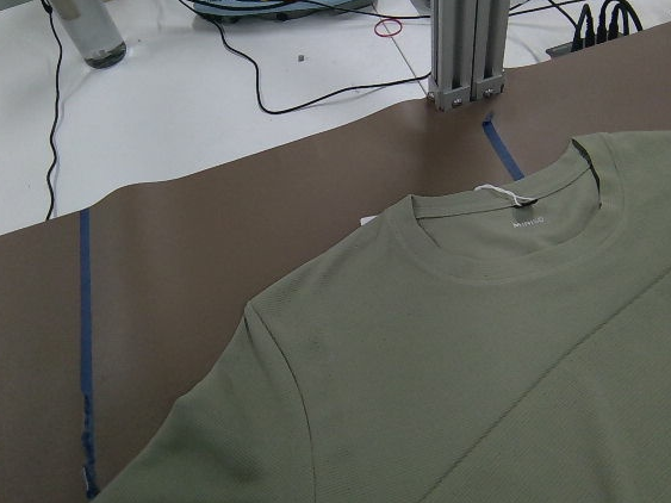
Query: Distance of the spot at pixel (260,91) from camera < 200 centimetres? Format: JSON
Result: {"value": true}
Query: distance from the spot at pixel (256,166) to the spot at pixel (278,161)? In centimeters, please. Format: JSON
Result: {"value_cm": 2.2}
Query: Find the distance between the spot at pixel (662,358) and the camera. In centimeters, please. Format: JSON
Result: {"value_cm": 37.9}
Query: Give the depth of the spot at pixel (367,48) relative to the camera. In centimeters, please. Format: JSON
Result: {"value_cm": 79.3}
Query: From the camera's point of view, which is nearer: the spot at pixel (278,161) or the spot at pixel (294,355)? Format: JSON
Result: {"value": "spot at pixel (294,355)"}
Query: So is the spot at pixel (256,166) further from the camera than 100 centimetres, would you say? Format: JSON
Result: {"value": false}
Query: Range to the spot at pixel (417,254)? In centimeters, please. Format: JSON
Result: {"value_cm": 45.8}
